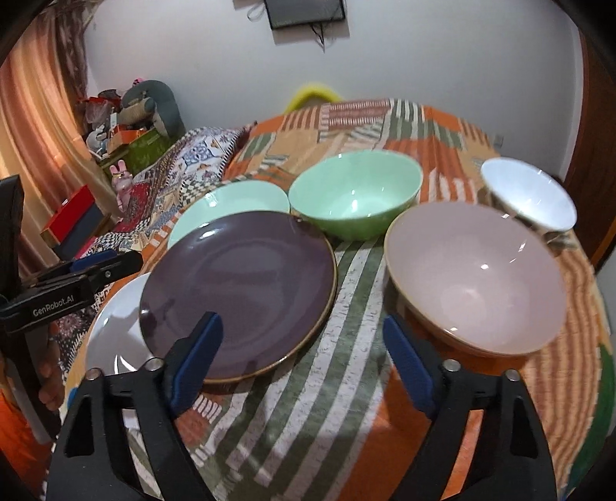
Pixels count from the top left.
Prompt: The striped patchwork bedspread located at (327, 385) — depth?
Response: It's about 14.4 cm away.

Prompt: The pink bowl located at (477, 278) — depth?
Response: It's about 16.5 cm away.

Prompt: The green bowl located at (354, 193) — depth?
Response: It's about 28.1 cm away.

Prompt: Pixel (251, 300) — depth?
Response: It's about 19.9 cm away.

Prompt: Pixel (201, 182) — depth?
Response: It's about 57.7 cm away.

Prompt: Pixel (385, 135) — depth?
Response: It's about 46.7 cm away.

